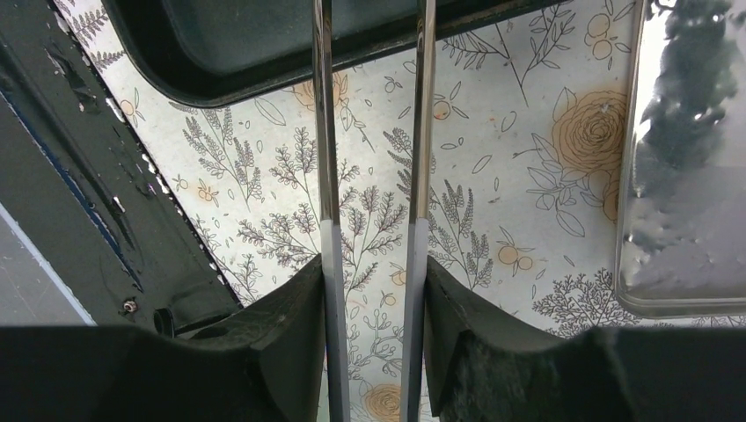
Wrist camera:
To retreat from the mottled metal tray near (682, 198), should a gripper at the image's centre head left or right in the picture?
Left
Measured horizontally, which side edge of the photo is a shorter distance from the mottled metal tray near (682, 198): right or left?
Right
